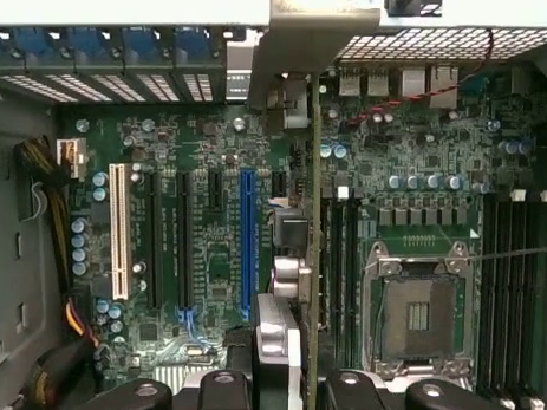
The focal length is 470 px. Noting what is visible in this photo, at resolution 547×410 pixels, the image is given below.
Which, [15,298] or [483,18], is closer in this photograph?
[483,18]

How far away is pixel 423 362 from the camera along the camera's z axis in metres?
0.32

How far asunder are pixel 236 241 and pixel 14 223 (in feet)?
0.43

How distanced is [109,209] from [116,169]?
0.091 feet

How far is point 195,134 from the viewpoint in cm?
29.9

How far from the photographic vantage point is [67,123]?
291mm

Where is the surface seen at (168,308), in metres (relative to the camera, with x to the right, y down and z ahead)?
(-0.070, 0.069, 0.304)

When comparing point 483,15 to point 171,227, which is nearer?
point 483,15

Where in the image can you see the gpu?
(312,209)

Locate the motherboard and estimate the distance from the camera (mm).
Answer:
(209, 268), 306 mm

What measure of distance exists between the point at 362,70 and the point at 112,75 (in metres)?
0.15

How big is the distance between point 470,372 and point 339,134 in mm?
189

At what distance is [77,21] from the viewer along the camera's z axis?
146mm

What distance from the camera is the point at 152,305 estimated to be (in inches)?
11.78

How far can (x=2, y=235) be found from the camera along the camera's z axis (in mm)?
222

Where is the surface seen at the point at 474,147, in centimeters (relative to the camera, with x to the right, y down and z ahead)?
(13.4, -3.9, 31.8)

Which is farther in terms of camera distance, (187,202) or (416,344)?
(416,344)

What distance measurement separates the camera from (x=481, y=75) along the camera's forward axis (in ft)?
1.00

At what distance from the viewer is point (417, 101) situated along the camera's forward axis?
0.30 meters
